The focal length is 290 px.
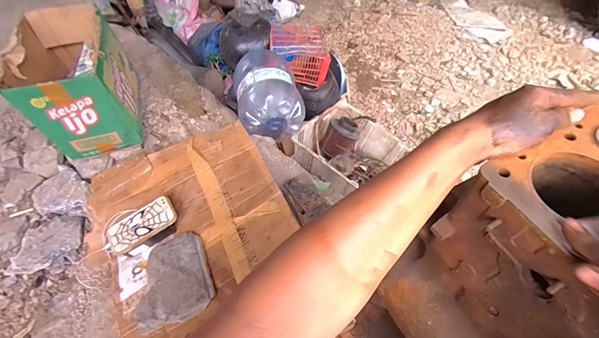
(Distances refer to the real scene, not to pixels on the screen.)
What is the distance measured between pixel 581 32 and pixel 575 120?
2.549 metres

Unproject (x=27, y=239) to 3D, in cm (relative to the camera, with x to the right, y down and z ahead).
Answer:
(-67.8, 17.6, 73.3)

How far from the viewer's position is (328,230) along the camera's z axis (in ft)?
0.812

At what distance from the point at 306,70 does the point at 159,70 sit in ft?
2.042

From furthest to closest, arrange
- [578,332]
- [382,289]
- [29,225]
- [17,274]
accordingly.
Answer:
[29,225], [17,274], [382,289], [578,332]

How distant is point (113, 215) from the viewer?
0.744 meters

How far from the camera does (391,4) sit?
2.389 meters

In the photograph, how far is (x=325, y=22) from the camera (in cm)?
233.2

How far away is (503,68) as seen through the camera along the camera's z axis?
1.923 metres

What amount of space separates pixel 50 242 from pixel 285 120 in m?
0.755

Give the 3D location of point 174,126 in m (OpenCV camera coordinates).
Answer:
(-0.432, -0.148, 1.018)

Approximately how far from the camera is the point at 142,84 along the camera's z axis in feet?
3.698

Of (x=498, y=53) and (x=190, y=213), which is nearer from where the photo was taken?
(x=190, y=213)

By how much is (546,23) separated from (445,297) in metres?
2.558

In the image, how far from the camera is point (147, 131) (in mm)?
1006

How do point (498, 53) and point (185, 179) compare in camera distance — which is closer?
point (185, 179)

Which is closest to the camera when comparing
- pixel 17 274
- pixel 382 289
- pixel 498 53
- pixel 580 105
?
pixel 580 105

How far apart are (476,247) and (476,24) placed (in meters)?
2.419

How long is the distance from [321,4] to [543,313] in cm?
262.2

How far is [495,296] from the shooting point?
345 mm

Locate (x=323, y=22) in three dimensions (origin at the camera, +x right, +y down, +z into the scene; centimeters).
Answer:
(19.3, -116.6, 233.8)

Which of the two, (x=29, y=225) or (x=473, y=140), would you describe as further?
(x=29, y=225)

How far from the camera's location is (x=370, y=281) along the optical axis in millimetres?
250
